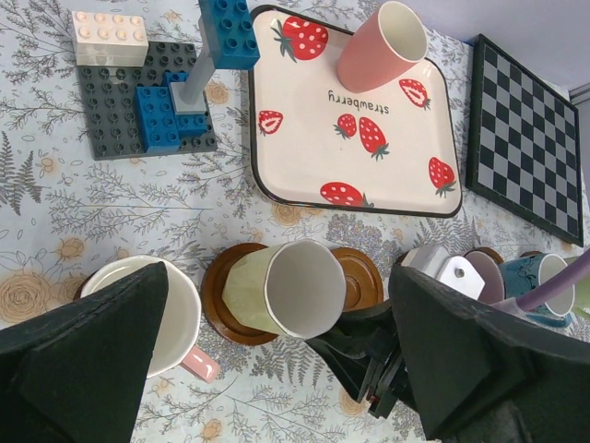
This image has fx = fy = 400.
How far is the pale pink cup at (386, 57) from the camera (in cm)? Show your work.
Actual size ≈ 7.7 cm
Opposite edges: (359, 29), (402, 73)
Apparent size = √((402 − 359)² + (73 − 29)²) = 62 px
Distance from the camera = focal length × actual size ÷ apparent size = 400 × 7.7 ÷ 62 = 49.7 cm
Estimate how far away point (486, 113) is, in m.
0.682
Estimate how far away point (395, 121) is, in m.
0.595
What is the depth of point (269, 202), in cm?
47.1
